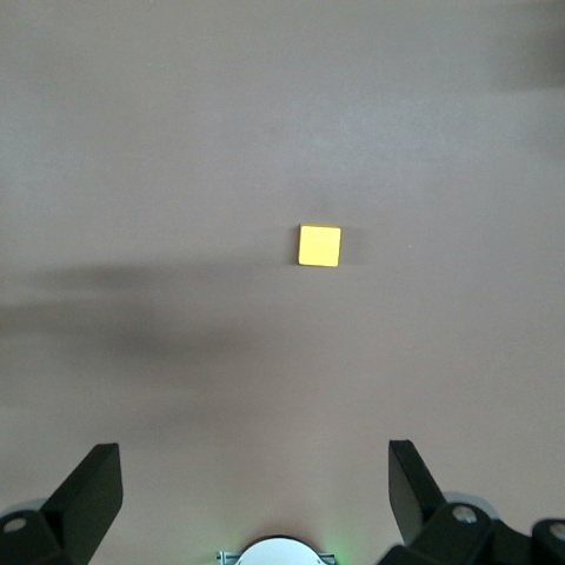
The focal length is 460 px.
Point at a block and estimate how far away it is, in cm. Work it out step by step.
Position in the image: (319, 246)
Edge pixels: (298, 244), (340, 246)
Apparent size = sqrt((340 - 298)^2 + (246 - 244)^2) = 42 px
Actual size: about 5.3 cm
Depth = focal length * actual size / apparent size = 460 * 5.3 / 42 = 58.0 cm
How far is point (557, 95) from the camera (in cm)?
57.9
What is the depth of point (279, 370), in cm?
65.9
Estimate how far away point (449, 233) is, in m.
0.62
